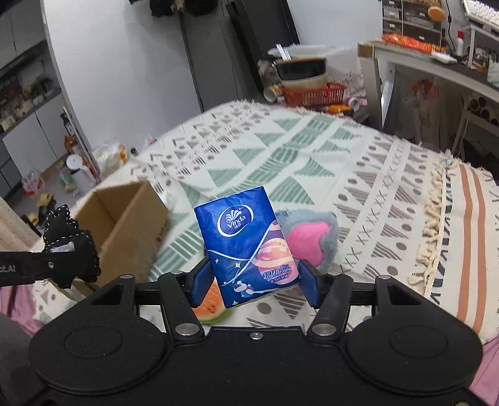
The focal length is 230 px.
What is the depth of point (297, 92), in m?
0.625
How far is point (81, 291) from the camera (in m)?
0.225
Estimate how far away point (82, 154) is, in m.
1.340
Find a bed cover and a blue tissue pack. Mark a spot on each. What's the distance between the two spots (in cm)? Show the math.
Bed cover: at (418, 216), depth: about 32.6 cm
Blue tissue pack: at (252, 261), depth: about 12.7 cm
Difference across the image: about 27.8 cm
Depth difference = 32.6 - 12.7 = 19.9 cm
Total distance = sqrt(difference across the image^2 + depth difference^2) = sqrt(27.8^2 + 19.9^2) = 34.2 cm
